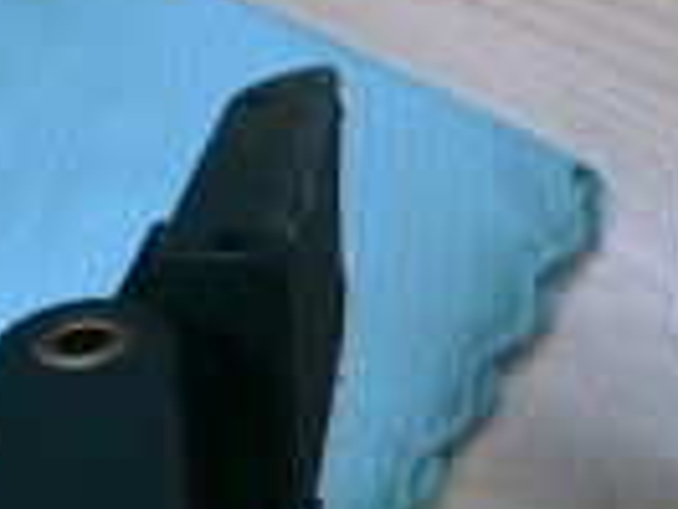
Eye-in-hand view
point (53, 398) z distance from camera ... 0.068 m
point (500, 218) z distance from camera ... 0.151 m
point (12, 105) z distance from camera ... 0.179 m
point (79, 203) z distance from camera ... 0.166 m
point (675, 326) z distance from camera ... 0.139 m
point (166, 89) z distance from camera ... 0.172 m
